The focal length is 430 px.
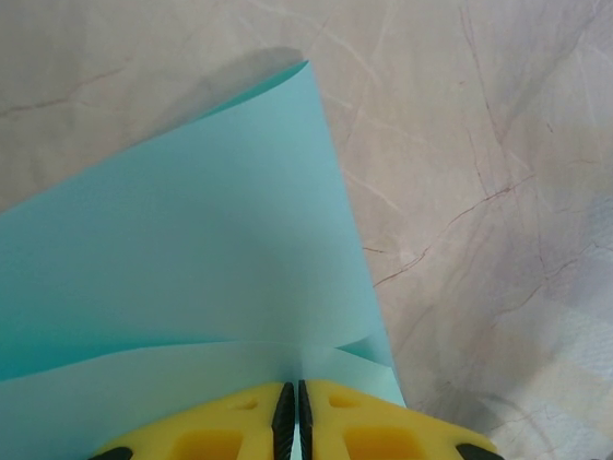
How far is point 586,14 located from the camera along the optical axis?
4.71 inches

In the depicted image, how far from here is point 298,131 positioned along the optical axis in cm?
7.3

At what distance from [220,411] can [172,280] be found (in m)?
0.025

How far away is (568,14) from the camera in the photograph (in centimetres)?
11.5

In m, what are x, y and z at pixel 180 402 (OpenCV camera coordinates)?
(-0.023, 0.031, 0.075)

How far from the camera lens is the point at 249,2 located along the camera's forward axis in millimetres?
62

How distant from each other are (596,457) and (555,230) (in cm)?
27.4

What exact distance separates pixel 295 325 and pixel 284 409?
0.017 m

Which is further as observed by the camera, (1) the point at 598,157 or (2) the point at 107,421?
(1) the point at 598,157

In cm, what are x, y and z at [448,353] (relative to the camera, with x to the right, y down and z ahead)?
(4.3, 3.7, 13.1)

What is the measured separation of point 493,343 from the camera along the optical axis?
149mm

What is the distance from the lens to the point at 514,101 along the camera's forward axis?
0.111 meters

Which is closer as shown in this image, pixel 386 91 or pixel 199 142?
pixel 199 142

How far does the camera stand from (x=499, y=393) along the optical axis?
0.167 m

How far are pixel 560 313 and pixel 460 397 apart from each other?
0.067 metres

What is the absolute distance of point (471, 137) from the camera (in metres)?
0.105

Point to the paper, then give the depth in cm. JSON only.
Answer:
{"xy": [163, 260], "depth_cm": 6.6}
